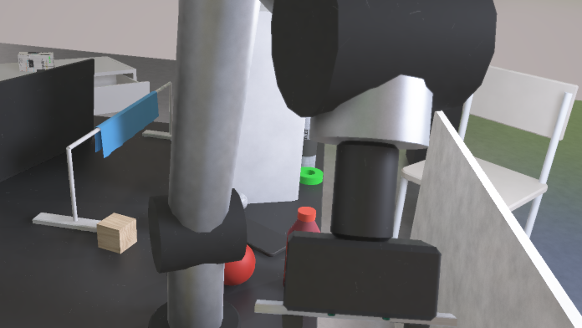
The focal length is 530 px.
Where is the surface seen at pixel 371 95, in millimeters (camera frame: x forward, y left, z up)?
(305, -47, 39)

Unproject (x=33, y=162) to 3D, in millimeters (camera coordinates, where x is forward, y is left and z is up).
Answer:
(1278, 616, 3)

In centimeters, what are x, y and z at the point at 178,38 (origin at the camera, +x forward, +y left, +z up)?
(52.3, 11.0, 12.2)

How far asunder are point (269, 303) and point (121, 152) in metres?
1.169

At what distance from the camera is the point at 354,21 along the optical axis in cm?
28.3

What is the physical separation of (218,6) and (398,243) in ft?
0.915

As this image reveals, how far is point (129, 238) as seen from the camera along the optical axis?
0.984m

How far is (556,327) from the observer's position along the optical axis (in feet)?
2.337

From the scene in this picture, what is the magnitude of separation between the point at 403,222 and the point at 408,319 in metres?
2.382

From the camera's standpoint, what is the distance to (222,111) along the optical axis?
1.807 feet

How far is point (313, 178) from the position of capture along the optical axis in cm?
131.3

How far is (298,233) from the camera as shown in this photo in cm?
33.8

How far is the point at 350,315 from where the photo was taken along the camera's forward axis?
0.333 metres

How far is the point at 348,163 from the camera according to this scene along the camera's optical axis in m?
0.327

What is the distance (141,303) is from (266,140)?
0.450m

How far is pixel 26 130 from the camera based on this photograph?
1229 mm

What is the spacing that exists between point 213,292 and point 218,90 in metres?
0.305
